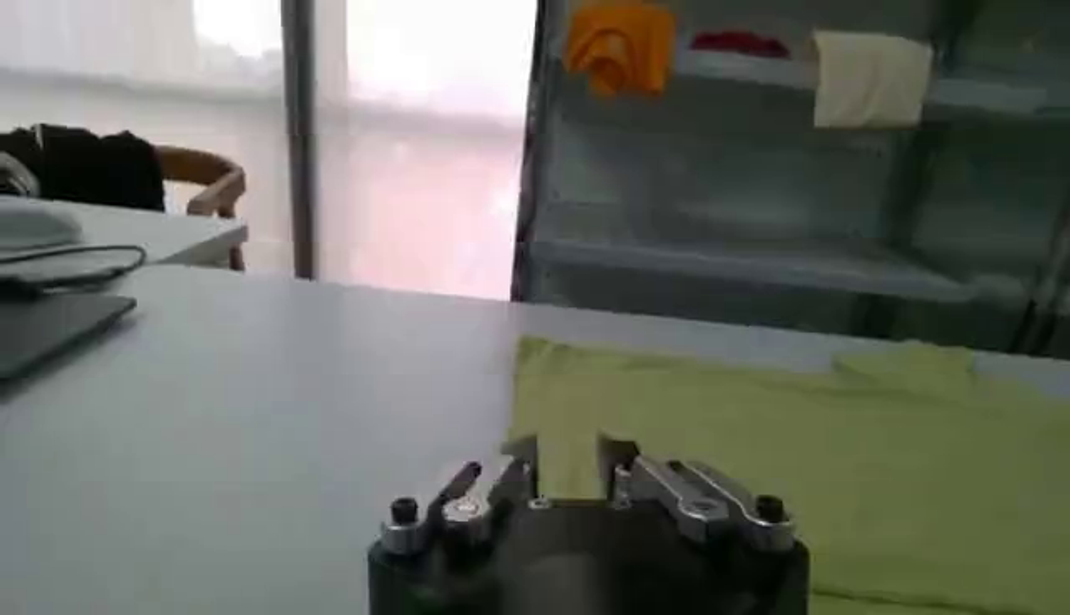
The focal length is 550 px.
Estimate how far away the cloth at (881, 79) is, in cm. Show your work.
Real size ≈ 19.4 cm
Endpoints: (820, 79), (928, 79)
Size in the image = 928 − 820 = 108 px
Distance = focal length × real size / size in the image = 550 × 19.4 / 108 = 98.8 cm
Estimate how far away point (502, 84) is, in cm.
151.2
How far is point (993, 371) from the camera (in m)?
0.505
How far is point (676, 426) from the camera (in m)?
0.359
